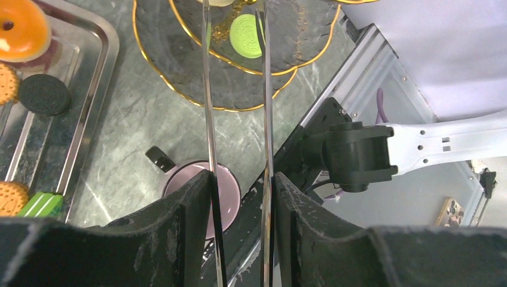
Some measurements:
1. If a tool must reach the orange treat at [21, 30] from the side not facing the green treat at [246, 36], is that left or right, from the camera's view?
left
2. After mirroring the image top-to-bottom, is the orange treat at [21, 30] on the right or left side?
left
3. To reach the green treat at [246, 36] starting at the black treat at [43, 94], which would be the wrong way to move in the image, left or right?
left
4. Which direction, left or right, do you sweep the black treat at [43, 94] to get it closer to the gripper, as the camera sees it?
right
5. Which side of the photo, bottom or top, should a crop start from so that the black treat at [43, 94] disappears before the green treat at [246, 36]?
bottom
